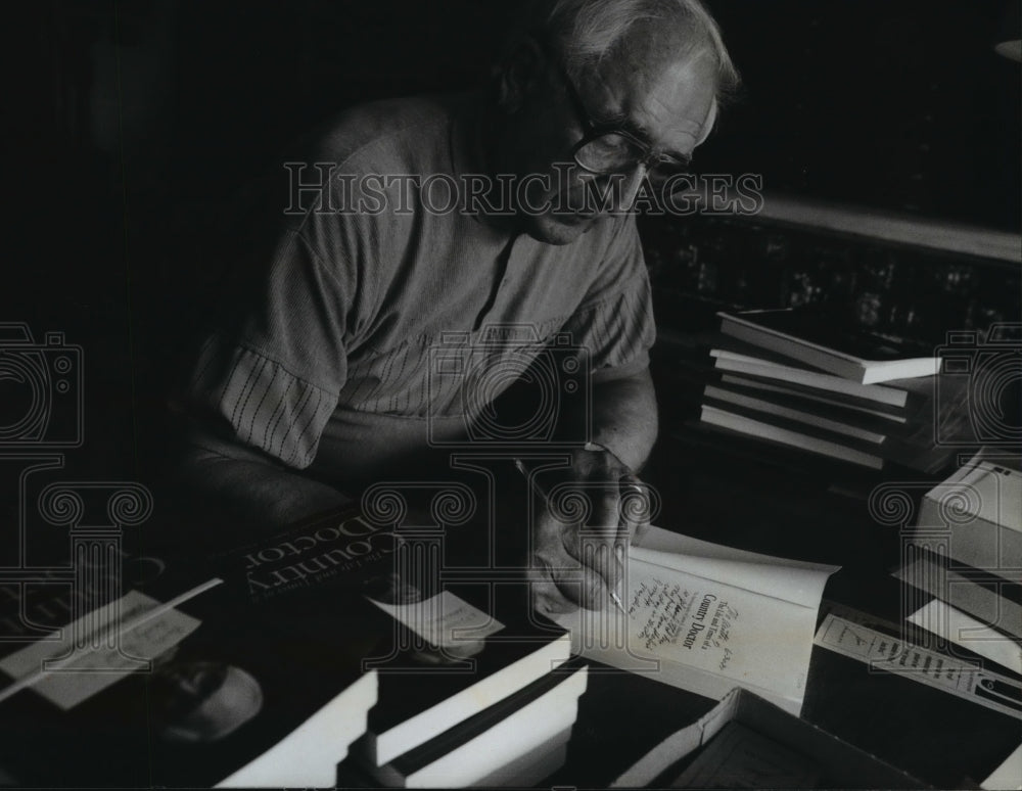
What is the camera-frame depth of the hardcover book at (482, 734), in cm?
55.2
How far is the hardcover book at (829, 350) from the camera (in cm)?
119.0
